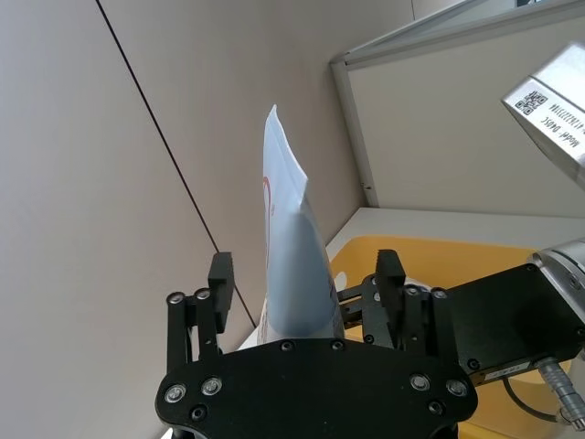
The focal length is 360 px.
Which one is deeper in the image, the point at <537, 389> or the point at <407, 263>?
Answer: Ranking the point at <407, 263> and the point at <537, 389> by depth, the farther comes out as the point at <407, 263>.
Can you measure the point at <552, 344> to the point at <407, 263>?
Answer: The point at <552, 344> and the point at <407, 263> are 38.5 centimetres apart.
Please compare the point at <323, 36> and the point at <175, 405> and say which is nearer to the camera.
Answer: Checking the point at <323, 36> against the point at <175, 405>, the one with less depth is the point at <175, 405>.
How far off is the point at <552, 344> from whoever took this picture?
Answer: The depth of the point at <552, 344> is 16.3 centimetres.
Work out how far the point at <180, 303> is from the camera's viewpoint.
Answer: The point at <180, 303> sits 15.2 centimetres from the camera.
